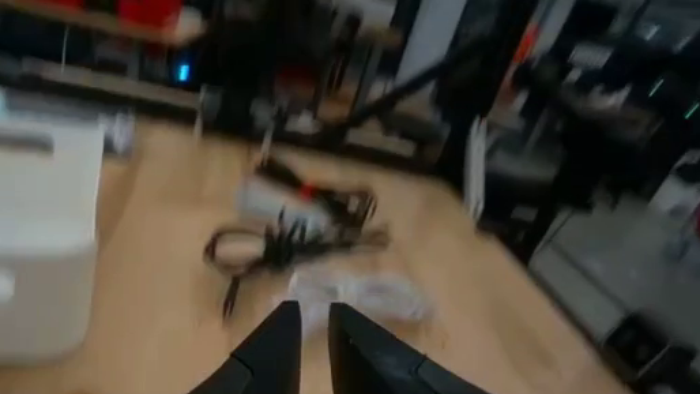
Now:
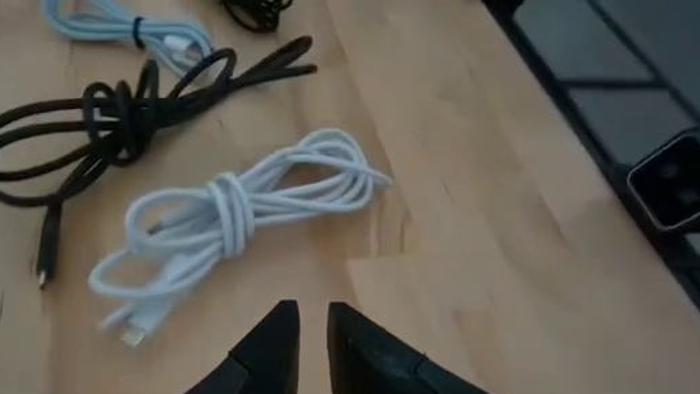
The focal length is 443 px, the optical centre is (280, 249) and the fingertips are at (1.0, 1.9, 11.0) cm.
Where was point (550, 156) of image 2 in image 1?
[548, 330]
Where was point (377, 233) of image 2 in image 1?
[425, 342]
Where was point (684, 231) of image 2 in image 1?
[651, 380]
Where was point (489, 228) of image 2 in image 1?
[504, 355]
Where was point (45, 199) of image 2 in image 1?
[232, 274]
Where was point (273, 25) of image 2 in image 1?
[360, 224]
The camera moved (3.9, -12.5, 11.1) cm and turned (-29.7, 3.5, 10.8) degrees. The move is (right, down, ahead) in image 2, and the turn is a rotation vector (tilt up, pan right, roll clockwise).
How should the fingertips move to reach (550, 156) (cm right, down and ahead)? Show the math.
In image 1: (548, 330)
Lens distortion: small
With the camera's turn undone = (548, 330) rotated by (29.7, -3.5, -10.8) degrees = (518, 43)
Shift in y = 43 − 156 = -113 px
Pixels from centre = 43 − 249 = -206 px
Depth = (focal length × move down − pixels from centre × move ahead) ÷ shift = (443 × (-12.5) − (-206) × 11.1) ÷ (-113) = (-5537.5 − (-2286.6)) ÷ (-113) = -3250.9 ÷ (-113) = 28.8 cm
Right of the camera ≈ 17.8 cm
Down from the camera ≈ -6.2 cm
Offset = (right, down, depth) − fingertips = (17.8, -6.2, 28.8) − (1.0, 1.9, 11.0) = (16.8, -8.1, 17.8) cm
Between the fingers? no
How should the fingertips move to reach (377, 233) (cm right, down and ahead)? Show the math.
In image 1: (425, 342)
Lens distortion: small
With the camera's turn undone = (425, 342) rotated by (29.7, -3.5, -10.8) degrees = (393, 80)
Shift in y = 80 − 233 = -153 px
Pixels from centre = 80 − 249 = -169 px
Depth = (focal length × move down − pixels from centre × move ahead) ÷ shift = (443 × (-12.5) − (-169) × 11.1) ÷ (-153) = (-5537.5 − (-1875.9)) ÷ (-153) = -3661.6 ÷ (-153) = 23.9 cm
Right of the camera = (x − centre x) × depth ÷ focal length = (377 − 280) × 23.9 ÷ 443 = 5.2 cm
Down from the camera = (y − centre y) × depth ÷ focal length = (233 − 249) × 23.9 ÷ 443 = -0.9 cm
Offset = (right, down, depth) − fingertips = (5.2, -0.9, 23.9) − (1.0, 1.9, 11.0) = (4.2, -2.8, 12.9) cm
Between the fingers? no
